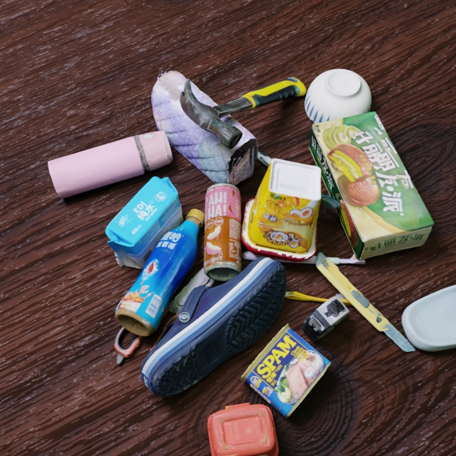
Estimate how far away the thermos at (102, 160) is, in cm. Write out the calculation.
Edge pixels: (52, 181), (170, 146)
Physical size parallel to the image plane ≈ 20.7 cm
Size in pixels = √((170 - 52)² + (181 - 146)²) = 123 px
Focal length ≈ 580 px
Depth = focal length · physical size / size in pixels = 580 · 20.7 / 123 = 97.6 cm
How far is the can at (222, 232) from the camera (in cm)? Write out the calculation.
Edge pixels: (223, 183), (222, 281)
Physical size parallel to the image plane ≈ 15.2 cm
Size in pixels = √((223 - 222)² + (281 - 183)²) = 98 px
Depth = focal length · physical size / size in pixels = 580 · 15.2 / 98 = 90.0 cm
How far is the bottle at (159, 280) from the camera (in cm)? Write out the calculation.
Edge pixels: (202, 211), (127, 330)
Physical size parallel to the image plane ≈ 21.2 cm
Size in pixels = √((202 - 127)² + (330 - 211)²) = 141 px
Depth = focal length · physical size / size in pixels = 580 · 21.2 / 141 = 87.2 cm
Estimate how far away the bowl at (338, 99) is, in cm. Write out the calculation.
Edge pixels: (304, 97), (371, 97)
Physical size parallel to the image plane ≈ 11.7 cm
Size in pixels = 371 - 304 = 67 px
Depth = focal length · physical size / size in pixels = 580 · 11.7 / 67 = 101.3 cm
